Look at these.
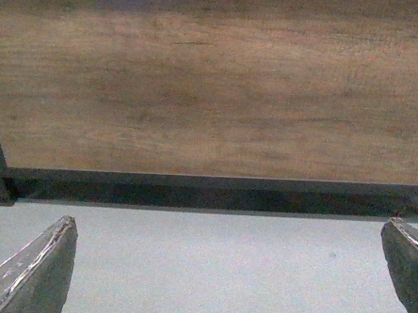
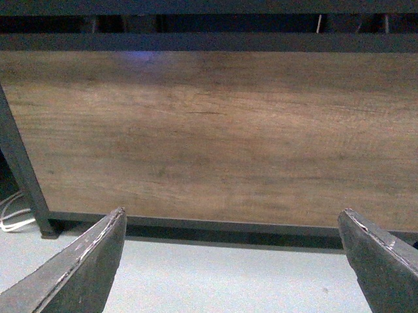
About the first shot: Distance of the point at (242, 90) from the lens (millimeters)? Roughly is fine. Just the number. 690
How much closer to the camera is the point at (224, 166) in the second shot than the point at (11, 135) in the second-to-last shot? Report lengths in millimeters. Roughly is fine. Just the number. 229
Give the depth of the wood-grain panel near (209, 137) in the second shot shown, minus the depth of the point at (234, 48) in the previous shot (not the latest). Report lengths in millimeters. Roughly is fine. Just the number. -138
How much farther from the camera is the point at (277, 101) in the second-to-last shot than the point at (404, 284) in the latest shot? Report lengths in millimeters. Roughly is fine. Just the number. 629
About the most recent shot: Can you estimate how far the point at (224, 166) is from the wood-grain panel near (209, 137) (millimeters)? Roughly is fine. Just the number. 75
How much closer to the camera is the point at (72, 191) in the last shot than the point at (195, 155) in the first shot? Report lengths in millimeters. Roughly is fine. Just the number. 167
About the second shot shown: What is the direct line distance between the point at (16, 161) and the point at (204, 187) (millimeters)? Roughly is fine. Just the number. 416
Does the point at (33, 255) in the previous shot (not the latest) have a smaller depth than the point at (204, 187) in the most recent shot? yes
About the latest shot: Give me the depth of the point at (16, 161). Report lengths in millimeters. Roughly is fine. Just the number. 562
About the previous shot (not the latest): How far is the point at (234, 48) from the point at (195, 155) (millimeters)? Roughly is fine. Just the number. 238
